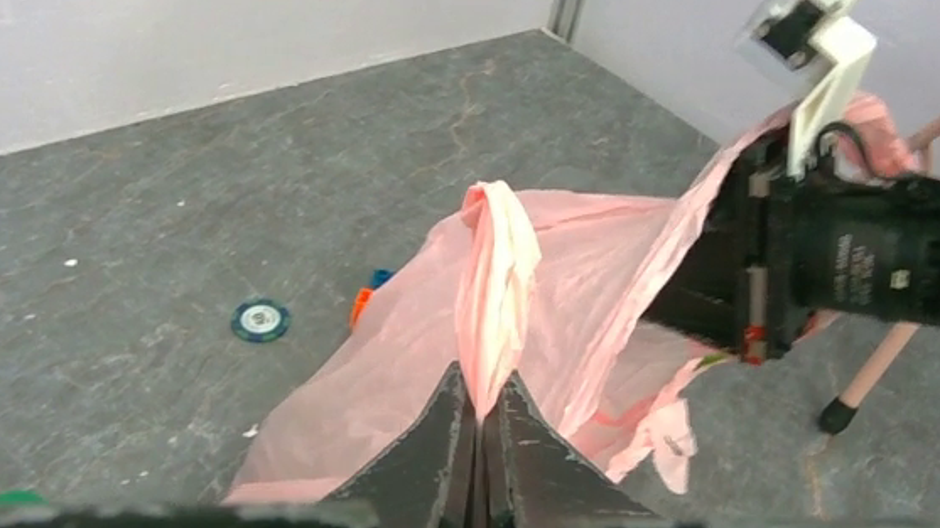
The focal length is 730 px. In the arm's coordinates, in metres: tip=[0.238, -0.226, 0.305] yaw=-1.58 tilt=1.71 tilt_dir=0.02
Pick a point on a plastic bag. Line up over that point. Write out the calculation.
Plastic bag: at (532, 277)
Going straight down, the gripper lands at: (483, 377)
Error right in the picture ≈ 0.005 m
Error up in the picture ≈ 0.002 m
Picture right, in the arm's axes = (cos(yaw), sin(yaw)) = (cos(-1.58), sin(-1.58)) = (-0.009, -1.000)
Picture up, in the arm's axes = (-sin(yaw), cos(yaw)) = (1.000, -0.009)
Move = error right * picture right + error up * picture up = 0.005 * (-0.009, -1.000) + 0.002 * (1.000, -0.009) = (0.002, -0.005) m
Target = tip + move = (0.238, -0.226) + (0.002, -0.005) = (0.240, -0.231) m
Distance to move = sqrt(0.002^2 + (-0.005)^2) = 0.005 m
Lined up before moving (within 0.02 m)? 0.005 < 0.02, so yes
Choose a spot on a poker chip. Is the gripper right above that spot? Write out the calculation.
Poker chip: at (259, 317)
Going straight down, the gripper lands at: (483, 377)
Error right in the picture ≈ -0.121 m
Error up in the picture ≈ 0.275 m
Picture right, in the arm's axes = (cos(yaw), sin(yaw)) = (cos(-1.58), sin(-1.58)) = (-0.009, -1.000)
Picture up, in the arm's axes = (-sin(yaw), cos(yaw)) = (1.000, -0.009)
Move = error right * picture right + error up * picture up = -0.121 * (-0.009, -1.000) + 0.275 * (1.000, -0.009) = (0.276, 0.119) m
Target = tip + move = (0.238, -0.226) + (0.276, 0.119) = (0.514, -0.107) m
Distance to move = sqrt(0.276^2 + 0.119^2) = 0.301 m
Lined up (within 0.02 m)? 0.301 >= 0.02, so no
